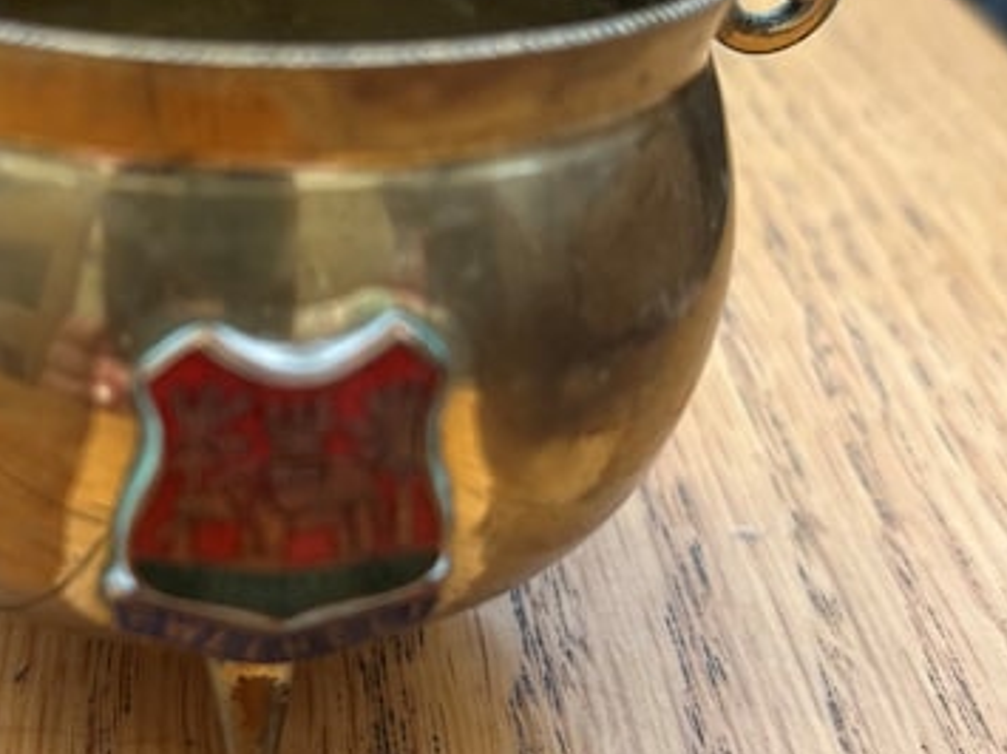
**I'd like the distance from the camera to the brass pot body.**
around 16.6 cm

**Can you estimate how far the brass pot body near (225, 197) is from the brass foot near (251, 710)?**
around 3.9 cm

**Please report the distance between the lens and the brass foot.**
around 18.8 cm

**Which is nearest the camera out of the surface at (960, 568) and the enamel shield badge?**
the enamel shield badge

